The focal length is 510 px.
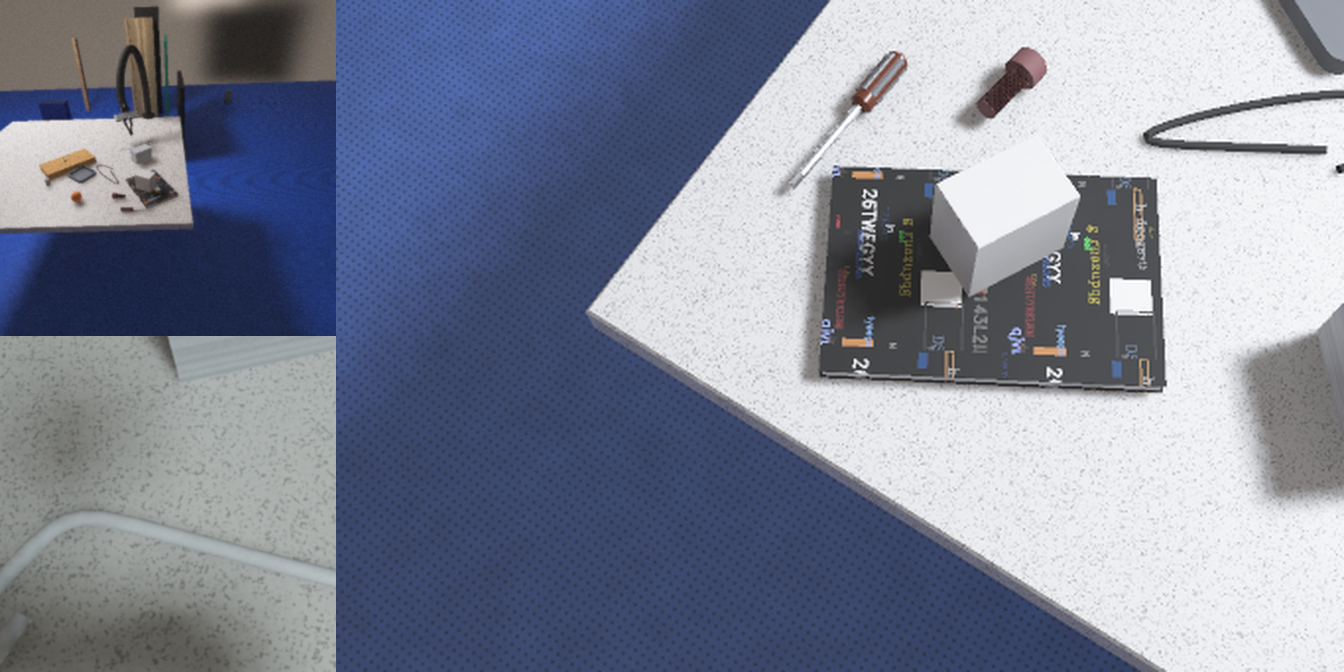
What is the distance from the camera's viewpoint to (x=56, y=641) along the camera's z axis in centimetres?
19.1

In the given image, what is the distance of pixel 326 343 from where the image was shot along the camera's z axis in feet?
0.733

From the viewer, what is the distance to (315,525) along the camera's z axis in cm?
19.0

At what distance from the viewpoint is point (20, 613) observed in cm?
19.2

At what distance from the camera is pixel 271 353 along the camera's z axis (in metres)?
0.225

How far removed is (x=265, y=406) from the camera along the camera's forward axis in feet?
0.723
